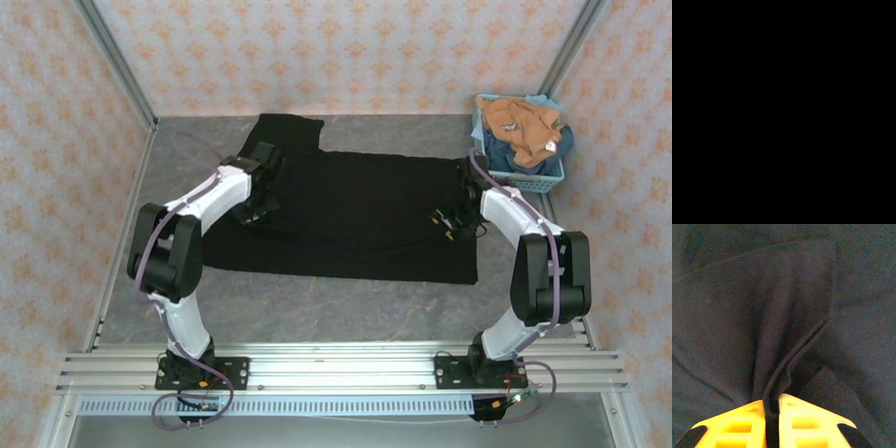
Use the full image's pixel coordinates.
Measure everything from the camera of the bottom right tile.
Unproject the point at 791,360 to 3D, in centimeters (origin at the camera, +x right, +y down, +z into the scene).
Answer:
(0.5, 1.8, 13.2)

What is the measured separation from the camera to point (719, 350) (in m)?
0.133

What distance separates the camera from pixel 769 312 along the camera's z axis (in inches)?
5.14

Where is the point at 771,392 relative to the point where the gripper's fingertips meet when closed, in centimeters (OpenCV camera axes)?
(0.0, -0.6, 0.1)

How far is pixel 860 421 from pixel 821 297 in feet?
0.323

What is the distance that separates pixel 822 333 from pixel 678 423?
137mm

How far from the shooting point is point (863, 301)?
138mm

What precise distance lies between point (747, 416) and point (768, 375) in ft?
0.196

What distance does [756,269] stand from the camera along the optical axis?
0.430ft

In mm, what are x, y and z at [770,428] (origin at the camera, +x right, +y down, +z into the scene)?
(-5, 36, 71)

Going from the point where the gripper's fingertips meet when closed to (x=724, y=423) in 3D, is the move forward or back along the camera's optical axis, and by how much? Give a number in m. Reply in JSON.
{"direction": "back", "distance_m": 0.024}

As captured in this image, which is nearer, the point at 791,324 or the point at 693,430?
the point at 693,430

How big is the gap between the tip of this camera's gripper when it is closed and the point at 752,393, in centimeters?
4.6

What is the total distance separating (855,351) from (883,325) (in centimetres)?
2.8

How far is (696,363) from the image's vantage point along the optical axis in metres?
0.133

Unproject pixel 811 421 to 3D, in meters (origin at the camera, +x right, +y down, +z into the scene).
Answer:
(0.011, 0.034, 0.073)

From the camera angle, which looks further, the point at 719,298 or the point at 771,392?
the point at 719,298

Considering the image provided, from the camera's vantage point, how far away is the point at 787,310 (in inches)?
5.15

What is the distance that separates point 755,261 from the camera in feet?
0.427

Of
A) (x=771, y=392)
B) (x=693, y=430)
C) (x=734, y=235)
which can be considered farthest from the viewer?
(x=734, y=235)

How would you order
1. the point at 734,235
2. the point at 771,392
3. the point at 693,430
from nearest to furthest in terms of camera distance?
1. the point at 693,430
2. the point at 771,392
3. the point at 734,235

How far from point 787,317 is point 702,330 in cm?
6.3

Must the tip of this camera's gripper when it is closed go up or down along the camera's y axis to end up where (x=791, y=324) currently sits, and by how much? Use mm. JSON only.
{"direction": "up", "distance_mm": 43}

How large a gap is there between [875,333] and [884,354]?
0.018 metres

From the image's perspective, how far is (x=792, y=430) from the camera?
62mm

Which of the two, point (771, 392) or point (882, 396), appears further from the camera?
point (882, 396)

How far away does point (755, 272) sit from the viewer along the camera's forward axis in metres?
0.131
